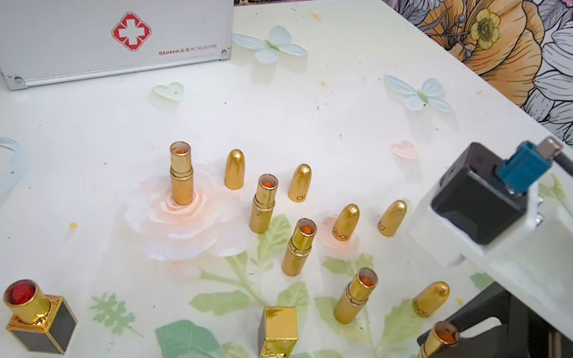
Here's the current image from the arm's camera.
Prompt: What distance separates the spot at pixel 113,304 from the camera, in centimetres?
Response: 27.4 centimetres

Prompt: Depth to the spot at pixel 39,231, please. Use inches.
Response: 12.0 inches

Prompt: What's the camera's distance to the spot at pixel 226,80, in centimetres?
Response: 49.4 centimetres

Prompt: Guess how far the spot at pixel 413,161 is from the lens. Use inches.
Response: 18.1 inches

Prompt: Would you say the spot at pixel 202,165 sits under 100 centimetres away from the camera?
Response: yes

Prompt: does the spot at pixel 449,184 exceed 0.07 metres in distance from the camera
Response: yes

